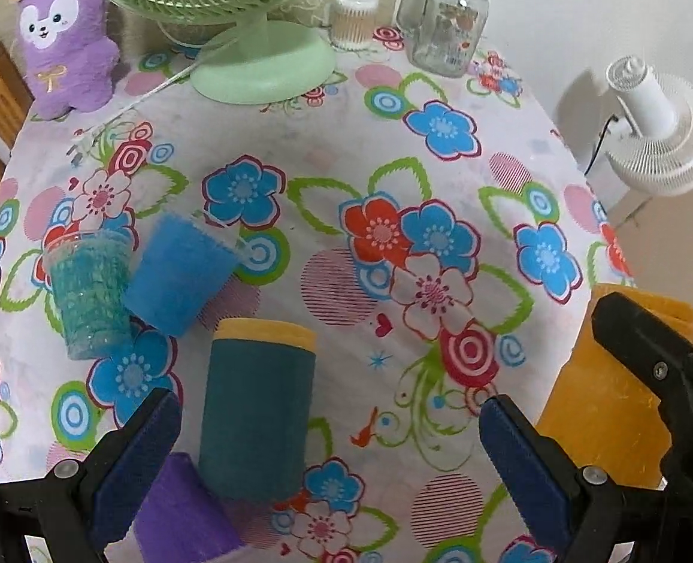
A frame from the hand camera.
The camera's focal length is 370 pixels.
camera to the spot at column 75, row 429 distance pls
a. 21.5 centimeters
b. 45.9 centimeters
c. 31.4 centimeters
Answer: a
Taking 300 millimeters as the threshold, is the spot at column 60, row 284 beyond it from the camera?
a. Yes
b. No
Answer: b
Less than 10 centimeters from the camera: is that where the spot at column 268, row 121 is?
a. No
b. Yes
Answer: a
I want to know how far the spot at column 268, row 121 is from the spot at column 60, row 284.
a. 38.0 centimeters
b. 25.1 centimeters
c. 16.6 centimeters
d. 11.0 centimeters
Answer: b
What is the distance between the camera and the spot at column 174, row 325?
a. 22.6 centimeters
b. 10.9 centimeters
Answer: a
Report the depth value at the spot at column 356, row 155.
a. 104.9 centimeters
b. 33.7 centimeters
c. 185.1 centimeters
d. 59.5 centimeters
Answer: b
